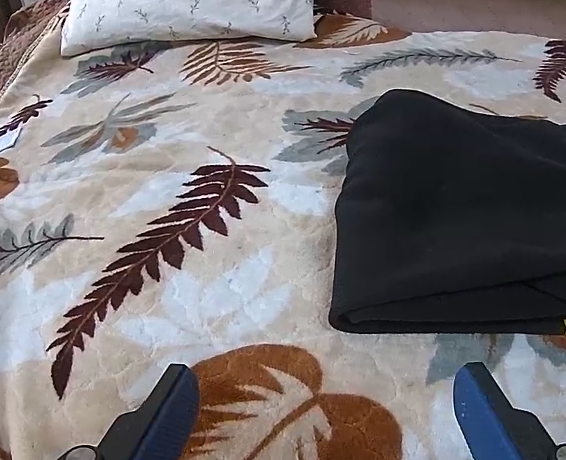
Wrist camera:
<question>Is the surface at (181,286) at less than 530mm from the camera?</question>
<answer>Yes</answer>
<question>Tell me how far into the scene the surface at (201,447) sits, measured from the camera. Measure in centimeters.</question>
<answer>~18cm</answer>
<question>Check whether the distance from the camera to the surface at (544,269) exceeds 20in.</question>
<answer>No</answer>
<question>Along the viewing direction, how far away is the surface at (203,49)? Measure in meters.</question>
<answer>~0.55m</answer>
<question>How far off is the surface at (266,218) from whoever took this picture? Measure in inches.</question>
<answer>~12in</answer>
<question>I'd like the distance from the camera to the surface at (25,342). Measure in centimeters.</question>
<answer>~23cm</answer>
